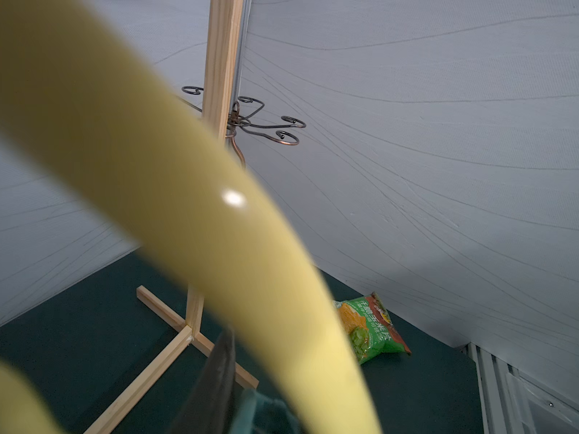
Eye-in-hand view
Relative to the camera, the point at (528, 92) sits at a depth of 39.9 cm.
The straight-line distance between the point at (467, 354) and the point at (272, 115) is 66.9 cm.
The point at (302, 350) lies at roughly 8.8 cm from the camera.
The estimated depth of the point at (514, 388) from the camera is 53.1 cm.
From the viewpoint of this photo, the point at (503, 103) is 41.5 cm away.
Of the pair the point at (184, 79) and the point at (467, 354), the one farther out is the point at (467, 354).
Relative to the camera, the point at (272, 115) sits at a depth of 58.8 cm.
